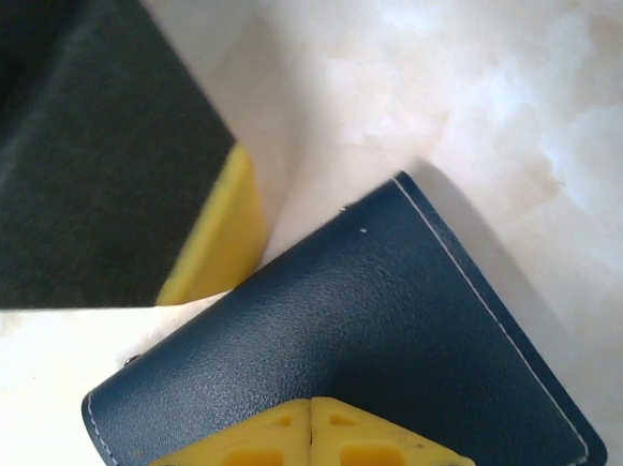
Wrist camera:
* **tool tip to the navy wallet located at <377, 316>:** 1 inch.
